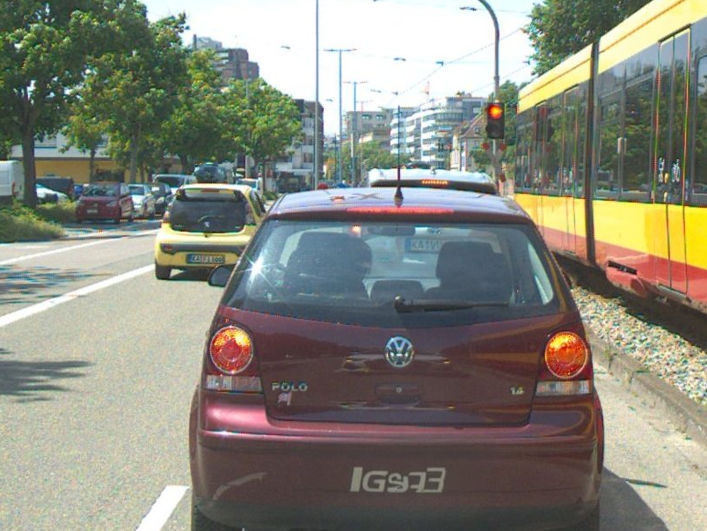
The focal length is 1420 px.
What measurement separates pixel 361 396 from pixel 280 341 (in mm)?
355

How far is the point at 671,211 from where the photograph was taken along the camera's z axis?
13766 mm

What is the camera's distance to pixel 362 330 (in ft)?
16.8

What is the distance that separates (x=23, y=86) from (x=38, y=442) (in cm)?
4385

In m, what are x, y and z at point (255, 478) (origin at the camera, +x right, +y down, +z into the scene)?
(-0.35, 0.73, 5.21)

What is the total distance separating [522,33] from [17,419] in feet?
236

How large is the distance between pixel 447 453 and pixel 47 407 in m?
5.09

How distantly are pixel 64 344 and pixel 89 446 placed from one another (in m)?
5.23

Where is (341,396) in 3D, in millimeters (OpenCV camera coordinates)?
(-43, 452, 5189)

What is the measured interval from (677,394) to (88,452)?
13.7 ft

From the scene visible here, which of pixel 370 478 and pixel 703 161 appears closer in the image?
pixel 370 478

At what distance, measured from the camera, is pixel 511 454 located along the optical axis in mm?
5144

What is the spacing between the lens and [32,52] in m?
48.8

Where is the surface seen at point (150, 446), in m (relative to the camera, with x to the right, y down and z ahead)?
(-1.18, 1.00, 8.44)

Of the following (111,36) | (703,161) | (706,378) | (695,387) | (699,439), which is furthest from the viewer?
(111,36)

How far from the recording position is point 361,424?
513 centimetres

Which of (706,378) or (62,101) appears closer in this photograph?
(706,378)

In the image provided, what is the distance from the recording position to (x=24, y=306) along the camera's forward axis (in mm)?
17194

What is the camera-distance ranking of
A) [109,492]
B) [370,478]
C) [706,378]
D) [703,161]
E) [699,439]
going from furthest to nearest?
[703,161] > [706,378] > [699,439] > [109,492] > [370,478]

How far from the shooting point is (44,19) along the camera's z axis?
168 feet

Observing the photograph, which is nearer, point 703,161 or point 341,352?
point 341,352

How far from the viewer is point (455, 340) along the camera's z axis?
518 centimetres

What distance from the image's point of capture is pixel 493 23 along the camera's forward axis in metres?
29.7
